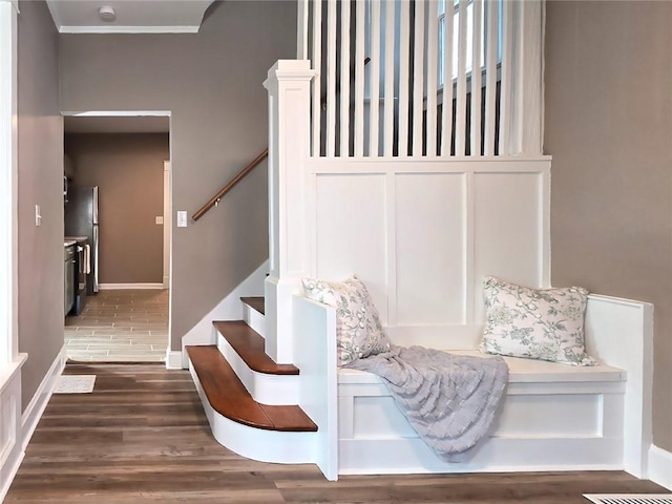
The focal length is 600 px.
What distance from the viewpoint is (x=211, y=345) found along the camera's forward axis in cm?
425

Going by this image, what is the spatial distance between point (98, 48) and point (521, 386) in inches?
140

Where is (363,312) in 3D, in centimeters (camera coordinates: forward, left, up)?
(270, -13, -27)

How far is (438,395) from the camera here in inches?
94.9

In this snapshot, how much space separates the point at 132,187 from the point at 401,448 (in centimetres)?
768

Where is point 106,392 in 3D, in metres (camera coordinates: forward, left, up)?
(3.64, 1.40, -0.85)

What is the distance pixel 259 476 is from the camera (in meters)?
2.43

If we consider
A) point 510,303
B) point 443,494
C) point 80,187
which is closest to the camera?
point 443,494

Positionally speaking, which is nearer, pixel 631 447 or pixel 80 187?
pixel 631 447

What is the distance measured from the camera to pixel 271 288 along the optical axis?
2.99 m

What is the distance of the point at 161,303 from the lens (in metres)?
7.54

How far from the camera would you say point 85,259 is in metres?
7.29

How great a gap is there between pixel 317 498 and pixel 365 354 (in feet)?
2.16

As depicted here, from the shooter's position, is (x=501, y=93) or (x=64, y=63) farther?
(x=64, y=63)

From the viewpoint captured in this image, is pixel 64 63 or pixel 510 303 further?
pixel 64 63

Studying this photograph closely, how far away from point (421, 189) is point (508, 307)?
0.71 meters

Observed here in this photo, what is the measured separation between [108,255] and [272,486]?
24.7 ft

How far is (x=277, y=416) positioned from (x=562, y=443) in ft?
4.02

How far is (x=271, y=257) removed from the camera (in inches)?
123

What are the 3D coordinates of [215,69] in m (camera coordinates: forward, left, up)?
(4.29, 0.86, 1.30)

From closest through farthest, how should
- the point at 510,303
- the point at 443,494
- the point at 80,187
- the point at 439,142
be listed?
the point at 443,494 < the point at 510,303 < the point at 439,142 < the point at 80,187

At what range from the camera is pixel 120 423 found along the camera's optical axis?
10.1 ft

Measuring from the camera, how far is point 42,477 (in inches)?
95.1
